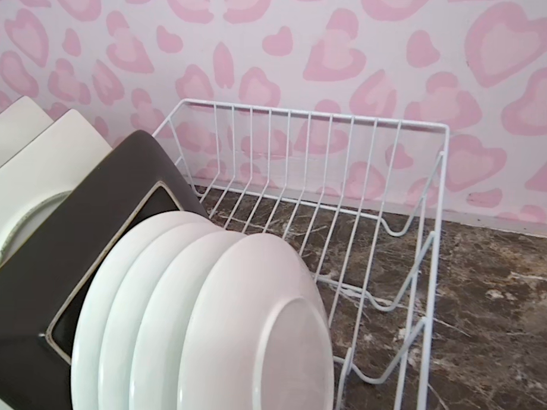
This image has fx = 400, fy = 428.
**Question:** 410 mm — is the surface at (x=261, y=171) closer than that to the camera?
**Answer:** No

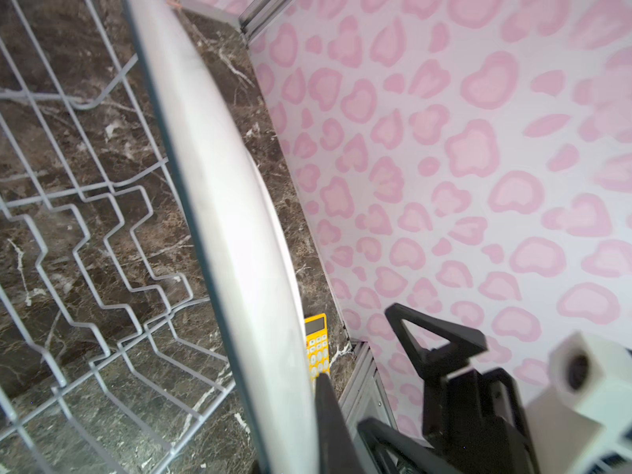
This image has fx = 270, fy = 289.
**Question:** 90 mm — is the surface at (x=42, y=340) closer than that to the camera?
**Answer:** No

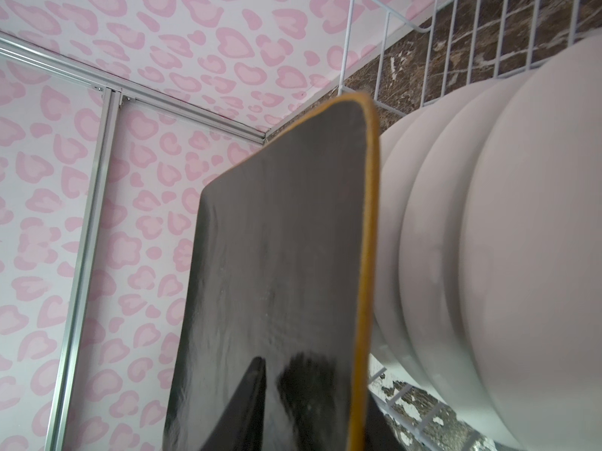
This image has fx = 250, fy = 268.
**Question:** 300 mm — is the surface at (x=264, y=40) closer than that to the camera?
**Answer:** No

